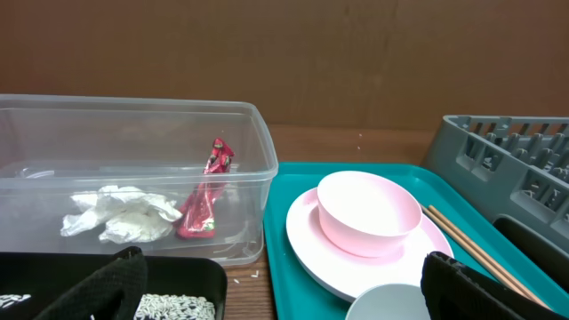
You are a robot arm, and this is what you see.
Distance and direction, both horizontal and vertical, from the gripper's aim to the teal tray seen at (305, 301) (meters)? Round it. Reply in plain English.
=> To center the teal tray seen at (305, 301) on the tool axis, the gripper moves 0.02 m right and 0.16 m down.
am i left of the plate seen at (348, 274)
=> Yes.
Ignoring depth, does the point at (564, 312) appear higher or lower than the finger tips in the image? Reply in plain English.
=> The point at (564, 312) is lower in the image.
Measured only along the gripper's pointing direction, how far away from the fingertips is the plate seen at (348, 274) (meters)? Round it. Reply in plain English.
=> The gripper's remaining advance to be level with the plate seen at (348, 274) is 0.14 m.
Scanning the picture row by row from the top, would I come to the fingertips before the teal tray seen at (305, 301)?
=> Yes.
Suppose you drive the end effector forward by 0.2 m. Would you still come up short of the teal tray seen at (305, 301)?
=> No.
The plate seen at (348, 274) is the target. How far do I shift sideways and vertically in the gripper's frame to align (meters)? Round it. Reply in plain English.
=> The alignment correction needed for the plate seen at (348, 274) in the tool frame is 0.06 m right and 0.16 m down.
